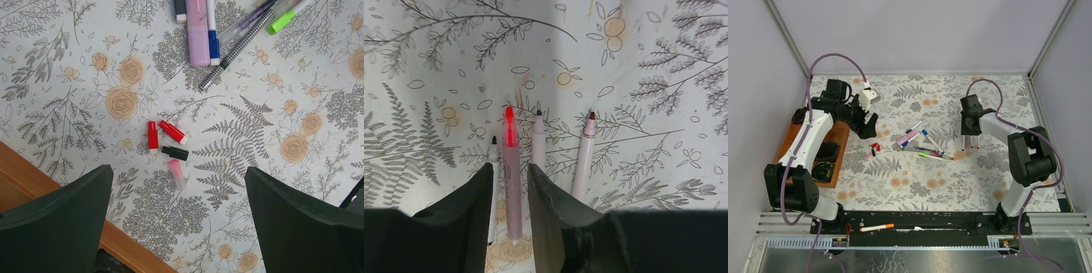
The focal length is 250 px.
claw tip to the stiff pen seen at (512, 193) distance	35 mm
